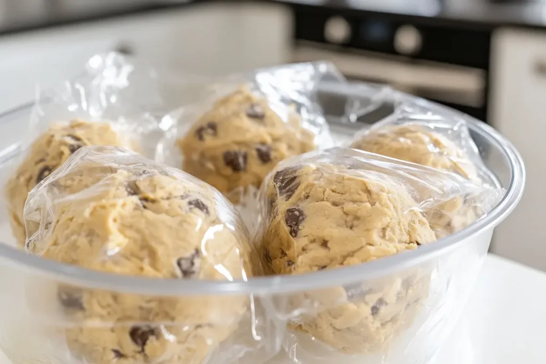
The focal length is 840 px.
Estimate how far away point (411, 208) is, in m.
0.378
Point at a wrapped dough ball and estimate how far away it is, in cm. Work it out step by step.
Location: (342, 239)
Edges: (304, 159), (384, 347)
Apparent span = √((384 - 304)² + (347 - 159)²) = 204 px
Actual span ≈ 9.0 cm
Distance from the camera = focal length × actual span / apparent span = 840 × 9.0 / 204 = 37.1 cm
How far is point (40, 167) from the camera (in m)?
0.436
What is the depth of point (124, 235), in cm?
34.5
